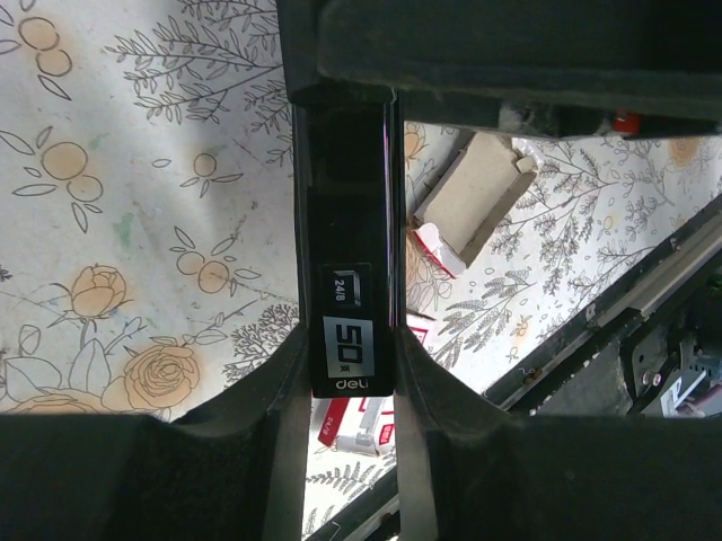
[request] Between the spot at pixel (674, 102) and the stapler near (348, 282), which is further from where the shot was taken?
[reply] stapler near (348, 282)
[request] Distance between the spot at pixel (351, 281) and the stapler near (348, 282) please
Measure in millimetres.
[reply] 1
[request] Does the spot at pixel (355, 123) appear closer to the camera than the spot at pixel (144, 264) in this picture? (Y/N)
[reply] Y
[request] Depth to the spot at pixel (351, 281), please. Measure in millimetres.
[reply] 118
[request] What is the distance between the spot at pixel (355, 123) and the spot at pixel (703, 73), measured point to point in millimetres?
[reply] 68
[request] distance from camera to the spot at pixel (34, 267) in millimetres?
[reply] 140
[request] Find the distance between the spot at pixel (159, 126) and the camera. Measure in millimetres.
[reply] 150
